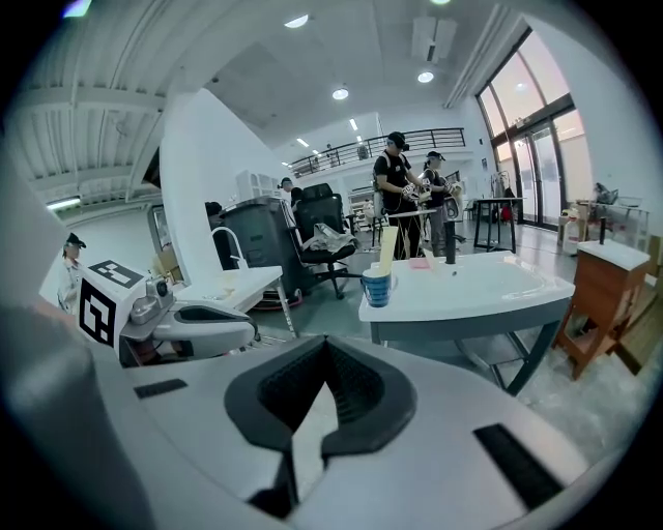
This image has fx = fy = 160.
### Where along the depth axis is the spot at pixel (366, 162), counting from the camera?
The depth is 4.94 metres.

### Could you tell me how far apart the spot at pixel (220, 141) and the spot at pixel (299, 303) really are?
About 2.94 metres apart.

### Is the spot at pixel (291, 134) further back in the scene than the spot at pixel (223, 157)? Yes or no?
Yes

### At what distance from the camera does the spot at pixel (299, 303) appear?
It's about 1.47 metres away.

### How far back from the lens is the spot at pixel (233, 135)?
About 2.16 metres from the camera.

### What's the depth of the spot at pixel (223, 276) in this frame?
1.05 metres.

